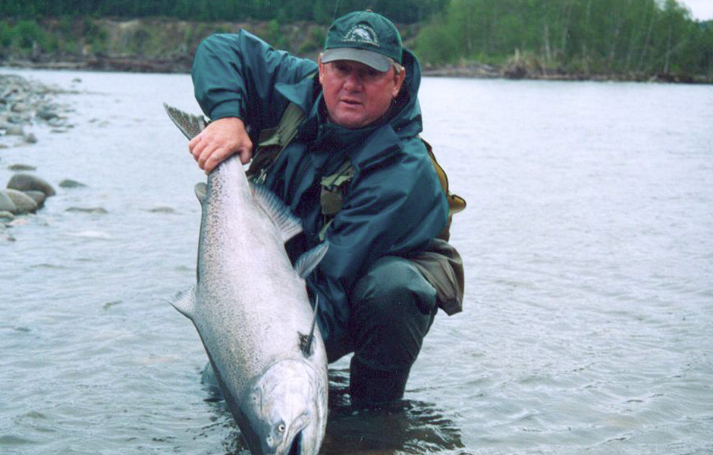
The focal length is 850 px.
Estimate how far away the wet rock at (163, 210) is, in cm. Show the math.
Endpoints: (148, 210), (175, 210)
True size: about 29.7 cm
Size in pixels = 175 - 148 = 27 px
Distance = focal length * true size / size in pixels = 850 * 29.7 / 27 = 935.0 cm
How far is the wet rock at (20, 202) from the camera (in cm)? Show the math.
Endpoints: (5, 195), (37, 203)
True size: about 32.3 cm
Size in pixels = sqrt((37 - 5)^2 + (203 - 195)^2) = 33 px
Distance = focal length * true size / size in pixels = 850 * 32.3 / 33 = 832.0 cm
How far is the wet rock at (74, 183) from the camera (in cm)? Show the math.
Endpoints: (58, 184), (86, 185)
True size: about 34.2 cm
Size in pixels = sqrt((86 - 58)^2 + (185 - 184)^2) = 28 px
Distance = focal length * true size / size in pixels = 850 * 34.2 / 28 = 1038.2 cm
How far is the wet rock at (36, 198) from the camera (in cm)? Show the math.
Endpoints: (27, 190), (41, 207)
True size: about 23.0 cm
Size in pixels = sqrt((41 - 27)^2 + (207 - 190)^2) = 22 px
Distance = focal length * true size / size in pixels = 850 * 23.0 / 22 = 888.6 cm
